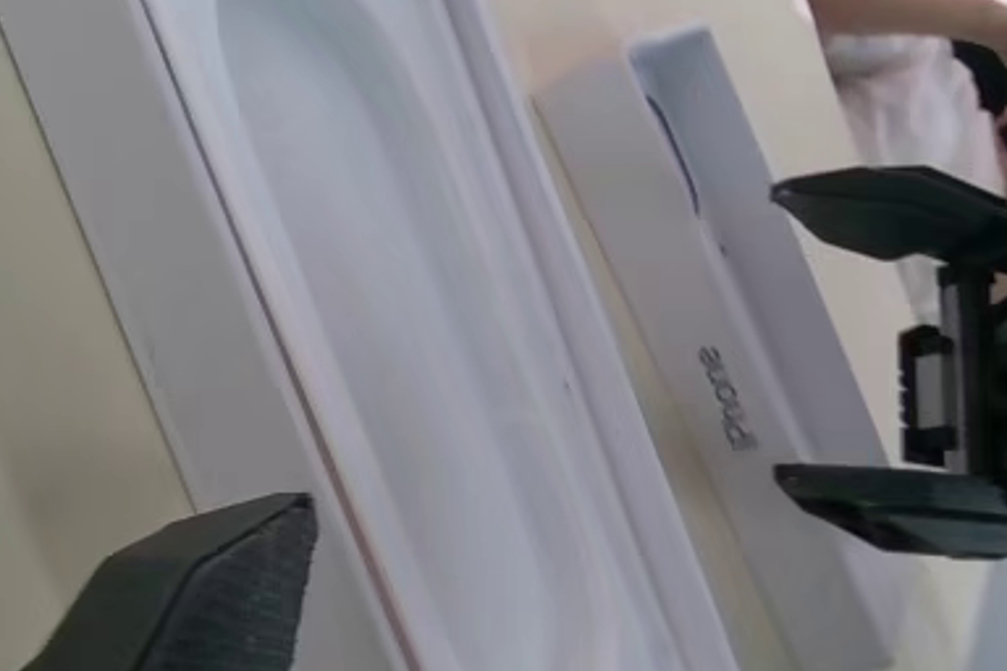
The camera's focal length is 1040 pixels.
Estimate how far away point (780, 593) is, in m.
0.307
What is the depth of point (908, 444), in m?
0.291
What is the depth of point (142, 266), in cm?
13.2
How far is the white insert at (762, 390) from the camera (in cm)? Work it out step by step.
True size ≈ 19.0 cm
Opposite edges: (618, 56), (882, 665)
Size in the image = √((882 − 618)² + (665 − 56)²) = 664 px
Depth = focal length × true size / size in the image = 1040 × 19.0 / 664 = 29.8 cm
